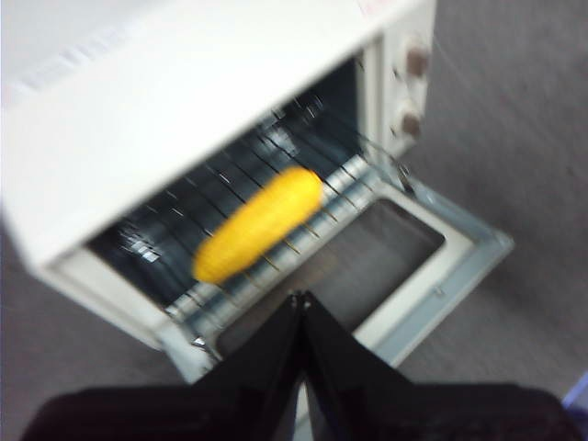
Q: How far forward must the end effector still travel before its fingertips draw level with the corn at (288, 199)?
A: ~24.1 cm.
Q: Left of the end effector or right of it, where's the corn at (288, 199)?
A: Left.
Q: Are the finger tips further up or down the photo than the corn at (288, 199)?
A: Down.
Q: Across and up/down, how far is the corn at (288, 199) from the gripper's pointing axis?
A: Left by 1.1 cm and down by 3.9 cm.
